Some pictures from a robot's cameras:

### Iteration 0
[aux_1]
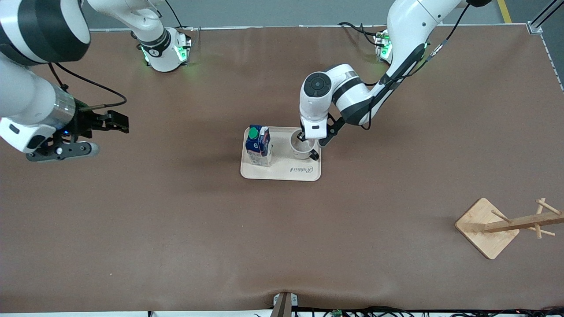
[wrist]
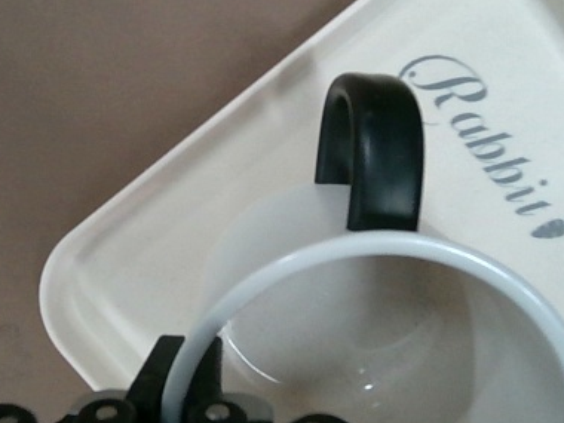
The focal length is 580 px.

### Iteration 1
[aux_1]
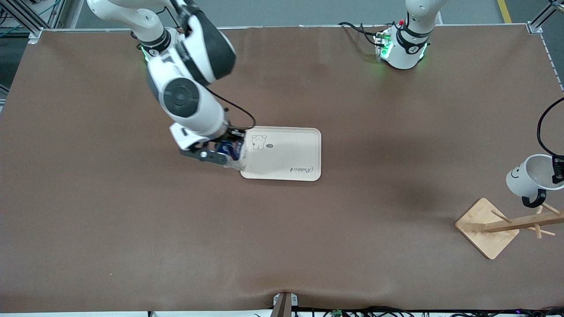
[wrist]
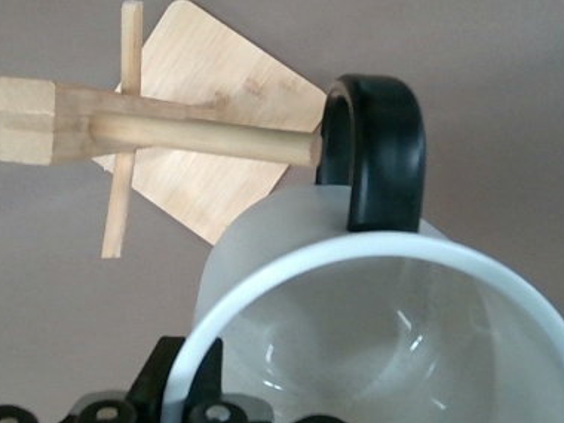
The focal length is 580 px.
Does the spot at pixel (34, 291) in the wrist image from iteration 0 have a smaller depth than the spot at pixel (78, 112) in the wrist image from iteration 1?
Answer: No
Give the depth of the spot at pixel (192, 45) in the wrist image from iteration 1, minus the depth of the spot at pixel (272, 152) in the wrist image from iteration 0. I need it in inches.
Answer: 10.3
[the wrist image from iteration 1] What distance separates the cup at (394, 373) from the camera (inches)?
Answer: 8.2
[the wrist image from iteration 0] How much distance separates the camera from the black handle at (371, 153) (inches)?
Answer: 4.6
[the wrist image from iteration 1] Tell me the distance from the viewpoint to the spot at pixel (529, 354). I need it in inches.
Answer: 6.3
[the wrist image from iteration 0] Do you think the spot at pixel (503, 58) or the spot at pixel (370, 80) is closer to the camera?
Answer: spot at pixel (370, 80)
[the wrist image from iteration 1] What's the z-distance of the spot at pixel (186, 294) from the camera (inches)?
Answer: 20.3
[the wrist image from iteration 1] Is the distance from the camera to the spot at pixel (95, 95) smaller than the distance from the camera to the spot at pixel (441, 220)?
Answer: Yes
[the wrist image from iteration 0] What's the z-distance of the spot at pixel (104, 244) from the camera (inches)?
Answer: 8.4
